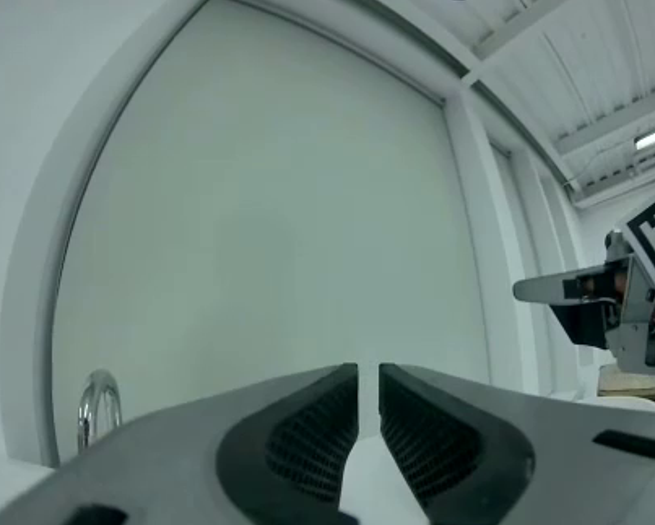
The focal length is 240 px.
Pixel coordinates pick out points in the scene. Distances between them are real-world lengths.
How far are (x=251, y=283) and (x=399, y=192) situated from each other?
71.5 cm

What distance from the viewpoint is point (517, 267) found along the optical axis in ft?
3.453

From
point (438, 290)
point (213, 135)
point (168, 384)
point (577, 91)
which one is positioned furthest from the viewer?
point (577, 91)

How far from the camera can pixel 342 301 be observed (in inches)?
29.31

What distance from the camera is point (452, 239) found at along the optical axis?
109.7cm

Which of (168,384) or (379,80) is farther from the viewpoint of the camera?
(379,80)

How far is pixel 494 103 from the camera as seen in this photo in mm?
1601

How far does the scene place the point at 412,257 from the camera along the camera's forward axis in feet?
3.054

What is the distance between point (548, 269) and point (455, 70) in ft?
5.856

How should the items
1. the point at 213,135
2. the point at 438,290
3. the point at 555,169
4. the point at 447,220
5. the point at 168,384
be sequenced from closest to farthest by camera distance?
the point at 168,384 → the point at 213,135 → the point at 438,290 → the point at 447,220 → the point at 555,169

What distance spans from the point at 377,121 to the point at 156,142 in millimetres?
937

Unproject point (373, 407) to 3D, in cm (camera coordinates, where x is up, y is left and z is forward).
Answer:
(-44.8, -12.7, 69.0)

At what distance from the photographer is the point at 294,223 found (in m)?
0.739

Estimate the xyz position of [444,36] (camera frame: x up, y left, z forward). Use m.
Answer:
(1.465, -0.696, 1.090)

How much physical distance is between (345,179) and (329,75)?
601 millimetres

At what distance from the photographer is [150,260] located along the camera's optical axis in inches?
21.22

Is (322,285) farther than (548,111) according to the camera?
No

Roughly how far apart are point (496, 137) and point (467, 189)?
115.9 cm

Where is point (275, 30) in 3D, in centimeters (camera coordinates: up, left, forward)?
(111.9, 30.3, 91.6)

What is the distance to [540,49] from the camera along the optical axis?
108.1cm

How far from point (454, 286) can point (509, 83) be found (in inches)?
79.83

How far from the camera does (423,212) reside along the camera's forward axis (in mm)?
1039
